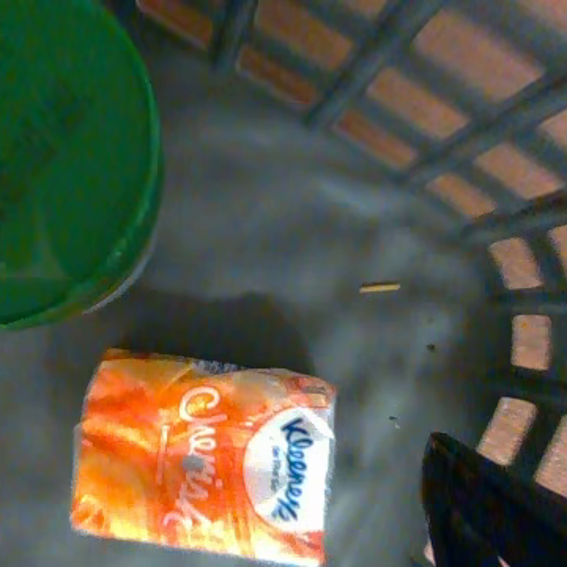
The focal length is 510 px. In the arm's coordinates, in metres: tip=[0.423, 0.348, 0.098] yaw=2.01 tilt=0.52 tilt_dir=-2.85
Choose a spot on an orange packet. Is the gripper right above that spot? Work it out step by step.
Orange packet: at (205, 433)
Spot straight below the gripper: (191, 411)
Gap right in the picture ~ 0.004 m
Gap up in the picture ~ -0.006 m
Picture right, in the arm's axes = (cos(yaw), sin(yaw)) = (cos(2.01), sin(2.01)) = (-0.425, 0.905)
Picture up, in the arm's axes = (-sin(yaw), cos(yaw)) = (-0.905, -0.425)
Move = gap right * picture right + gap up * picture up = 0.004 * (-0.425, 0.905) + (-0.006) * (-0.905, -0.425) = (0.004, 0.006) m
Goal = tip + move = (0.423, 0.348) + (0.004, 0.006) = (0.427, 0.354) m
Distance to move = sqrt(0.004**2 + 0.006**2) = 0.007 m
Lined up (within 0.02 m)? 0.007 < 0.02, so yes
